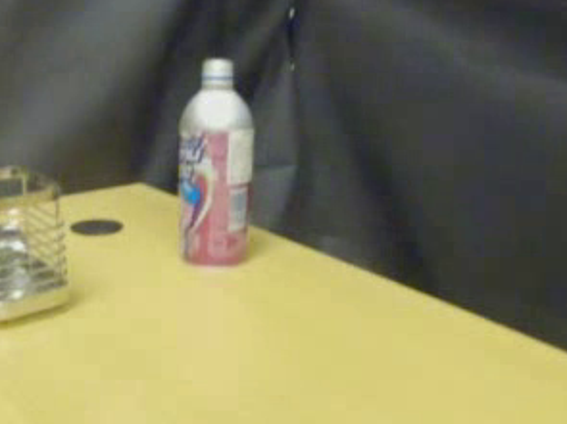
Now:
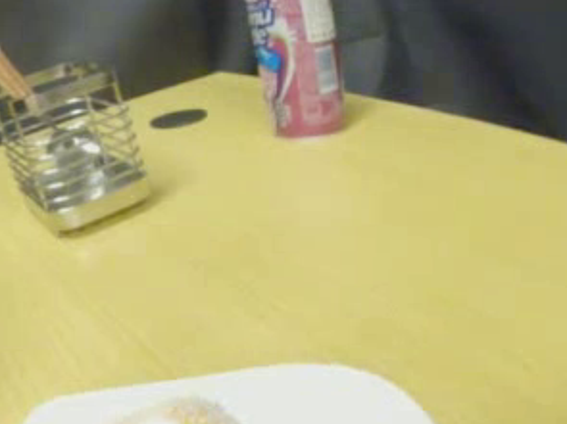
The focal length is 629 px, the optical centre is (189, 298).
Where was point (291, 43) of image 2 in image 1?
[211, 181]
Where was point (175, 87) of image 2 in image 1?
[98, 192]
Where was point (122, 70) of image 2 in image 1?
[58, 175]
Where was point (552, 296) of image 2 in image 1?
out of view
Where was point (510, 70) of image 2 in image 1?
[402, 210]
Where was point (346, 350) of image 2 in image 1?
out of view
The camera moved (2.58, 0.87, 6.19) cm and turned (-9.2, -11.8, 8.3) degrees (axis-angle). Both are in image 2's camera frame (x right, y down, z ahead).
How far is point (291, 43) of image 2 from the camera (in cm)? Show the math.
Same point in image 1: (211, 181)
Lens distortion: too large to triangulate
Estimated depth ≈ 42.5 cm
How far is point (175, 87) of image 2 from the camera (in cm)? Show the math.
Same point in image 1: (98, 192)
Lens distortion: too large to triangulate
Estimated depth ≈ 72.3 cm
